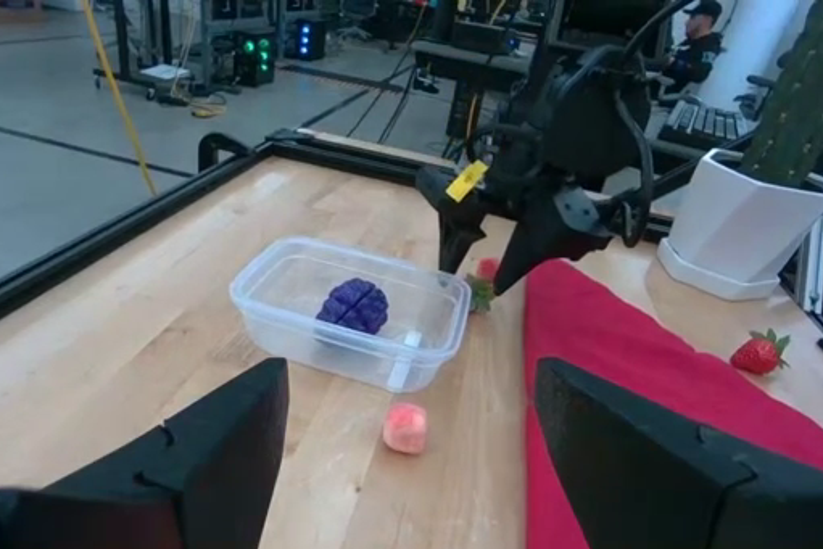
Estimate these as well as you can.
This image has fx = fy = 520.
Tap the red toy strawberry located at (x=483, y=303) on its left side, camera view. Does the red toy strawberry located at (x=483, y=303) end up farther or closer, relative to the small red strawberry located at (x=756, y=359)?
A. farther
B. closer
B
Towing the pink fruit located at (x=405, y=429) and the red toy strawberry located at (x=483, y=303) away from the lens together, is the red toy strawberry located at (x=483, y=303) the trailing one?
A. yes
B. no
B
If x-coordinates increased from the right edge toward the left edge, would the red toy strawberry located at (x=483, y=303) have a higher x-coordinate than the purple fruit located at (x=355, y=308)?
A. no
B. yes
A
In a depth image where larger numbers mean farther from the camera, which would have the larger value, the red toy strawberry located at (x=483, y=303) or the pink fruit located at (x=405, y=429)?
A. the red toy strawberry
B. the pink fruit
A
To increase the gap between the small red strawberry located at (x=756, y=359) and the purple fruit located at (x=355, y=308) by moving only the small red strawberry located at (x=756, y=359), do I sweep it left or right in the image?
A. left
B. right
B
